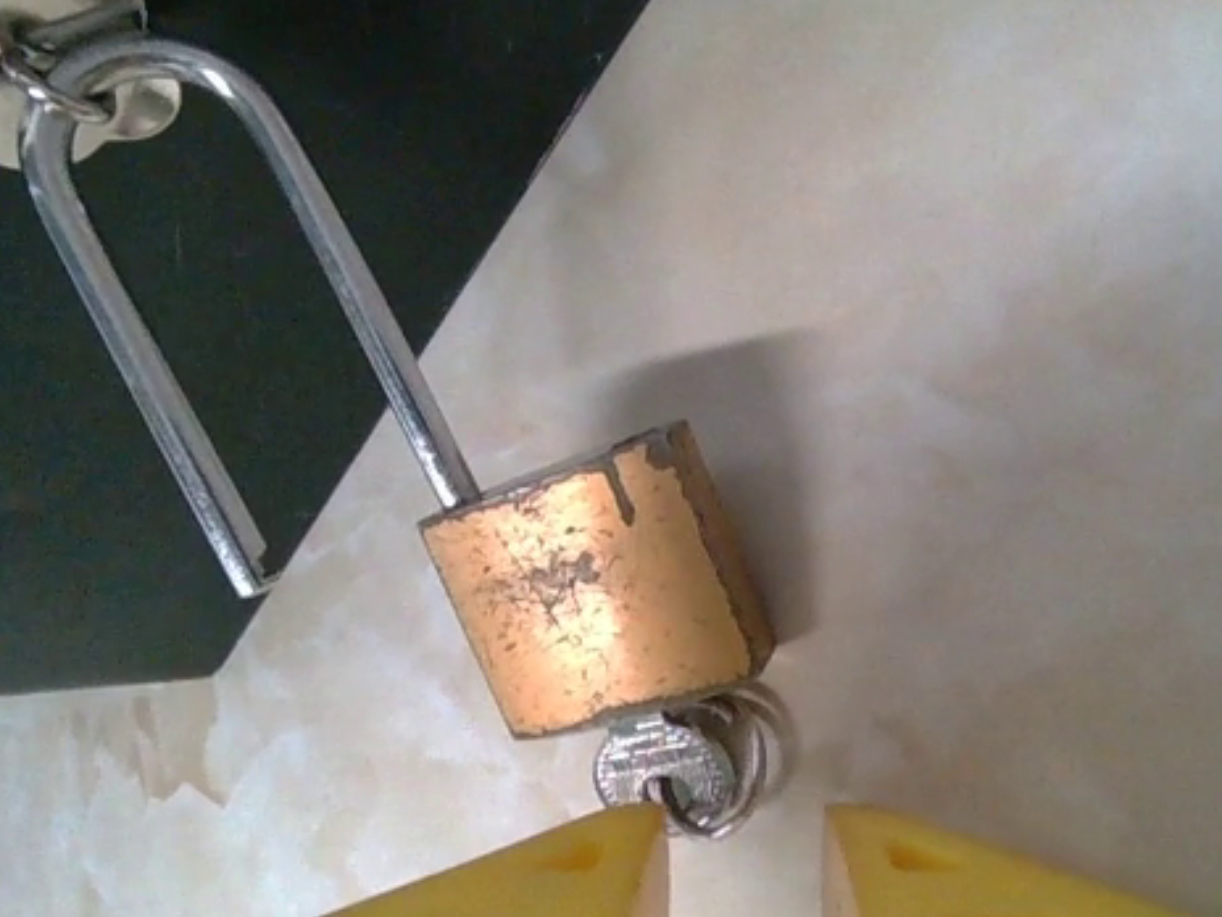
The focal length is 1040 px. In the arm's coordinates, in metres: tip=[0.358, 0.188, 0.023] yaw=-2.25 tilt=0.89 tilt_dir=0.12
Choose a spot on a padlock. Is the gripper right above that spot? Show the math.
Padlock: at (596, 586)
Spot straight below the gripper: (828, 832)
Offset right in the image ≈ -0.014 m
Offset up in the image ≈ 0.024 m
Image right, in the arm's axes = (cos(yaw), sin(yaw)) = (cos(-2.25), sin(-2.25)) = (-0.628, -0.778)
Image up, in the arm's axes = (-sin(yaw), cos(yaw)) = (0.778, -0.628)
Move = offset right × image right + offset up × image up = -0.014 × (-0.628, -0.778) + 0.024 × (0.778, -0.628) = (0.027, -0.004) m
New position = tip + move = (0.358, 0.188) + (0.027, -0.004) = (0.385, 0.184) m
Length of the move = √(0.027² + (-0.004)²) = 0.027 m
Lined up (within 0.02 m)? 0.027 ≥ 0.02, so no
